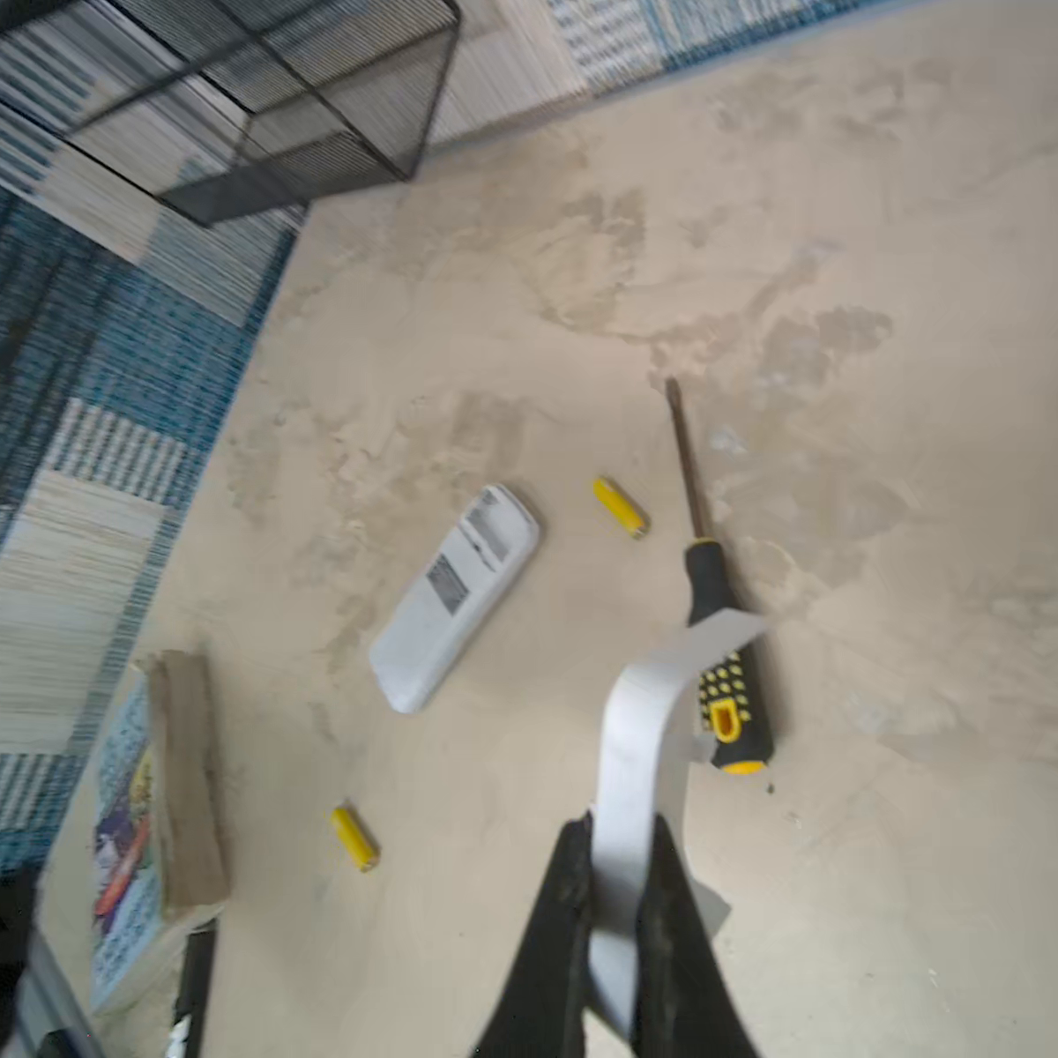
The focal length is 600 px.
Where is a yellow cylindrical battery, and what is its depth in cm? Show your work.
Pixel: (353, 839)
Edges: (334, 810), (372, 867)
Size in pixels = sqrt((372 - 334)^2 + (867 - 810)^2) = 69 px
Real size ≈ 4.1 cm
Distance = focal length * real size / size in pixels = 600 * 4.1 / 69 = 35.7 cm
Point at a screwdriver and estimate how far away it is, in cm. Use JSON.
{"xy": [730, 696], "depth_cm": 23.7}
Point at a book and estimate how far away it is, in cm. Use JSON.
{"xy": [160, 879], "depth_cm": 37.9}
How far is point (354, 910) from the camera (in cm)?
33.9
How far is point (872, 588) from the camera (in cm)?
24.7
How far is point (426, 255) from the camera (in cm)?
50.9
